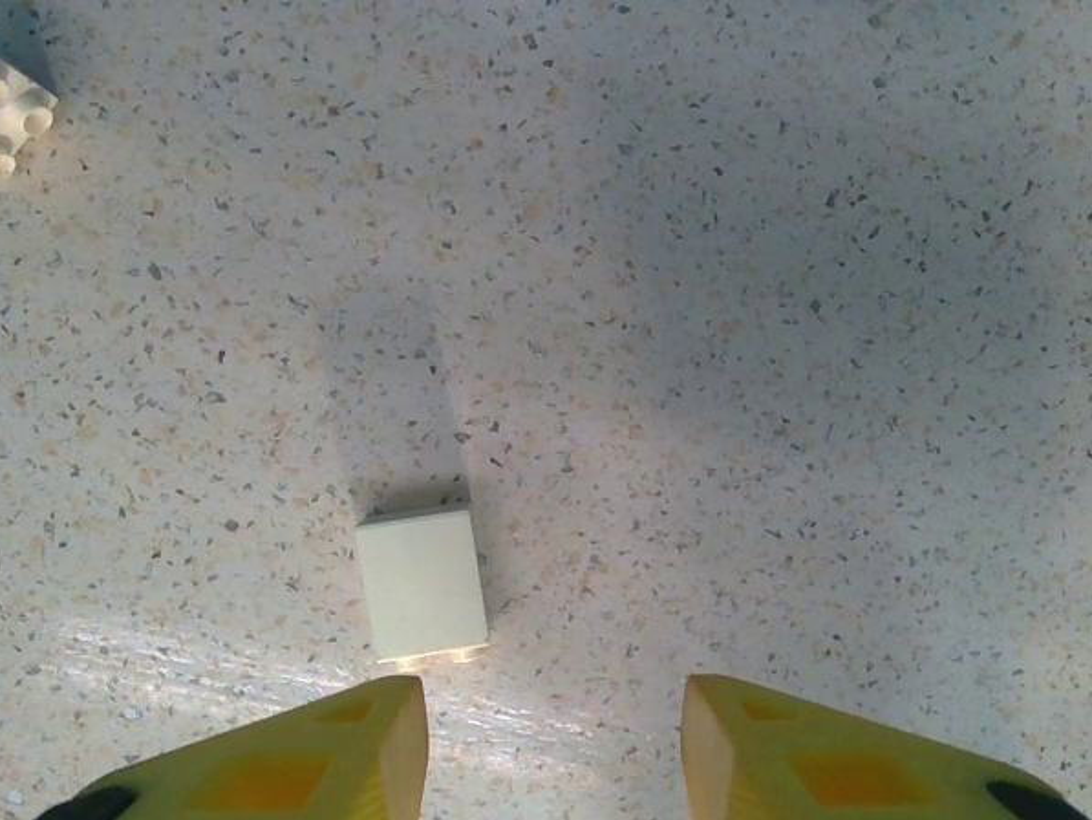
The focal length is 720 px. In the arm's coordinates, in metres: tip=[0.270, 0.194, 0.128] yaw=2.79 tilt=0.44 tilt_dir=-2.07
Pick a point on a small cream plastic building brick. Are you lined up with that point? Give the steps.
Small cream plastic building brick: at (2, 108)
Spot straight below the gripper: (525, 556)
Gap right in the image ≈ -0.130 m
Gap up in the image ≈ 0.119 m
Image right, in the arm's axes = (cos(yaw), sin(yaw)) = (cos(2.79), sin(2.79)) = (-0.939, 0.344)
Image up, in the arm's axes = (-sin(yaw), cos(yaw)) = (-0.344, -0.939)
Move = gap right * image right + gap up * image up = -0.130 * (-0.939, 0.344) + 0.119 * (-0.344, -0.939) = (0.081, -0.156) m
Goal = tip + move = (0.270, 0.194) + (0.081, -0.156) = (0.351, 0.038) m
Length of the move = sqrt(0.081^2 + (-0.156)^2) = 0.176 m
Lined up (within 0.02 m)? 0.176 >= 0.02, so no
